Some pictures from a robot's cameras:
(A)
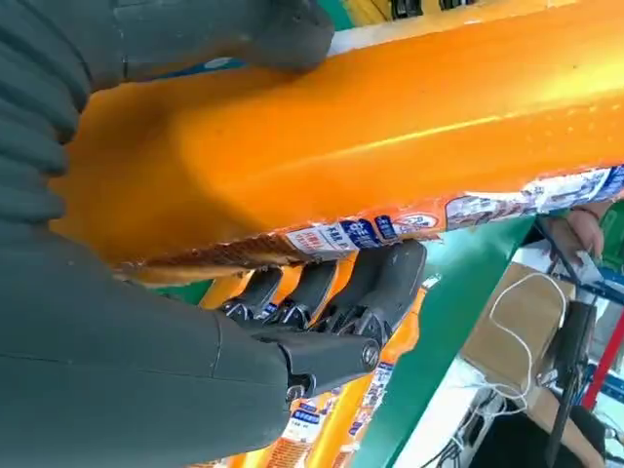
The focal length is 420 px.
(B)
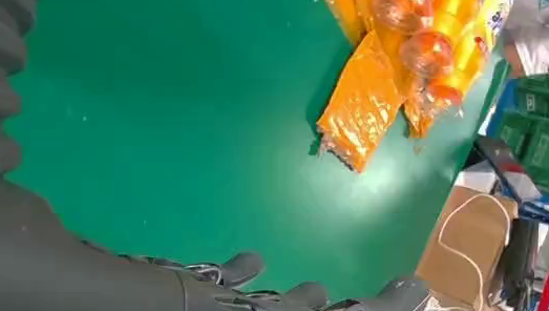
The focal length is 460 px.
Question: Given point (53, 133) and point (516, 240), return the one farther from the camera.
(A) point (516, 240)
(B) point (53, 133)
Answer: A

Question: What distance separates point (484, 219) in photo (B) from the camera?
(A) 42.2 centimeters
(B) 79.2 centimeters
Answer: B

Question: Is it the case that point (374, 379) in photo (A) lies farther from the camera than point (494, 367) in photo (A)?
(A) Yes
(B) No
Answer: B

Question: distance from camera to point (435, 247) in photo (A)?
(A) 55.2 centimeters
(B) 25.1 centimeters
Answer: A

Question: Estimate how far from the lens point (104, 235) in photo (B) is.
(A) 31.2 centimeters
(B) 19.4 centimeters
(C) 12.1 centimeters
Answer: A

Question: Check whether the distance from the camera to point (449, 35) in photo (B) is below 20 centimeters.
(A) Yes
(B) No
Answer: B

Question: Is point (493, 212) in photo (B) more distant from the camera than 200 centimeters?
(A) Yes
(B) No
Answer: B

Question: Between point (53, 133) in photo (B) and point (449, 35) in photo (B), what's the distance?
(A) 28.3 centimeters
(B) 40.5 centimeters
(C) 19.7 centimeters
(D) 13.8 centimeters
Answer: B

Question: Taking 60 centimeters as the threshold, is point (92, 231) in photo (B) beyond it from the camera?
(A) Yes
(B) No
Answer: B

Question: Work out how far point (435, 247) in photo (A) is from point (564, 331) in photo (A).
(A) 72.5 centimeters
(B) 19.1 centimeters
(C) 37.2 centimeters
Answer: C

